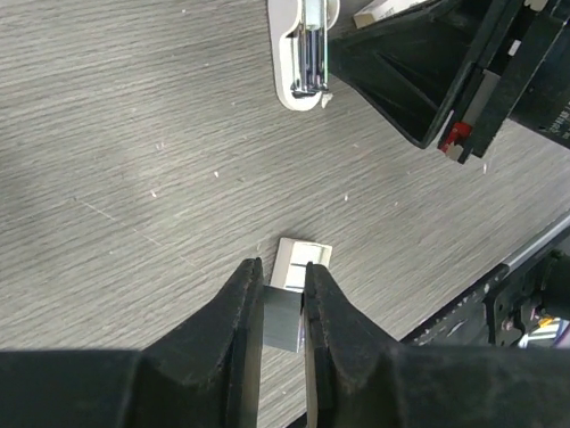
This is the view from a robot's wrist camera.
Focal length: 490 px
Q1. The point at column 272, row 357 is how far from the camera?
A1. ~296mm.

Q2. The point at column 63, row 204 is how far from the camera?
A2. ~208mm.

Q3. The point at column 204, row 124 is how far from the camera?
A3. ~242mm.

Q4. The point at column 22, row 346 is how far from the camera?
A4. ~208mm.

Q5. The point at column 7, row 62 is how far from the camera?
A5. ~186mm.

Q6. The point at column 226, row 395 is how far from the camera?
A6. ~68mm.

